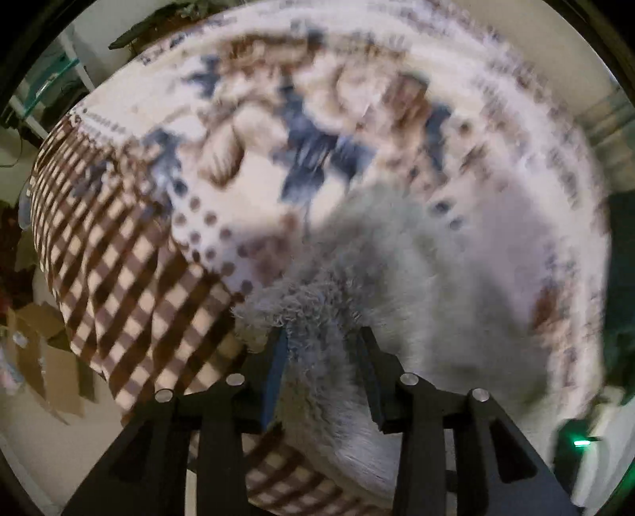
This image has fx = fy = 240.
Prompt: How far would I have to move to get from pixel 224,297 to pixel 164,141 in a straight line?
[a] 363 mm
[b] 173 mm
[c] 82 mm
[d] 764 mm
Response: b

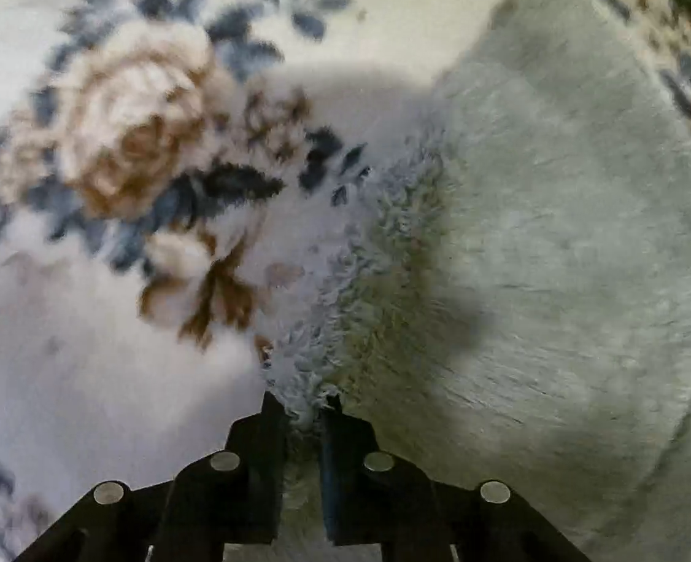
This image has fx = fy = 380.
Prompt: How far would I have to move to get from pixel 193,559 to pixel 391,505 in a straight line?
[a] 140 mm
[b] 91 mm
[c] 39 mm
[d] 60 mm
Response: c

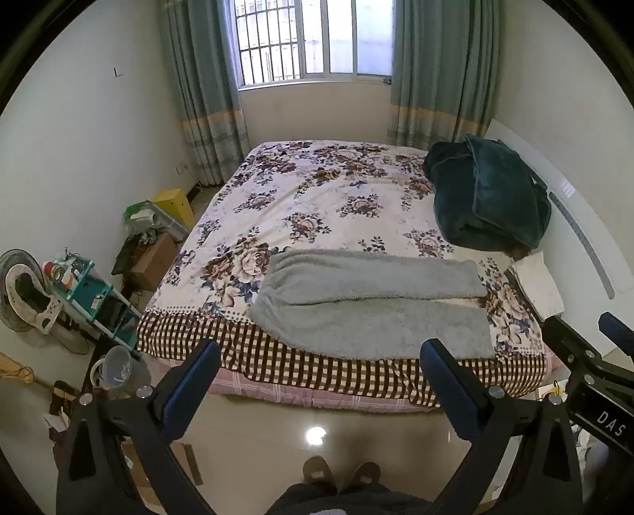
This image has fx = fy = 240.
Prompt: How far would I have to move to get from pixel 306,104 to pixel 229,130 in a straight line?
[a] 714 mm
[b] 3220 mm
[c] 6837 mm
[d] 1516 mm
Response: a

